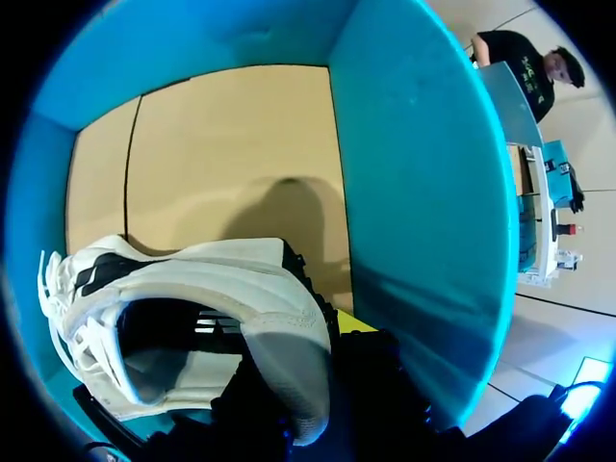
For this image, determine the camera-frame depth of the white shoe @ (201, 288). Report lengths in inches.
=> It's 2.7 inches away.
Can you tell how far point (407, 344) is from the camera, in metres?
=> Roughly 0.098 metres.
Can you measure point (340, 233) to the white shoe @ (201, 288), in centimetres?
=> That's roughly 12.2 centimetres.
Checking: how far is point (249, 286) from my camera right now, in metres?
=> Point (249, 286) sits about 0.075 metres away.
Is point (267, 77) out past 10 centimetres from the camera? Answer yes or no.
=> yes
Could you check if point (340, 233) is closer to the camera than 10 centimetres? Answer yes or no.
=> no
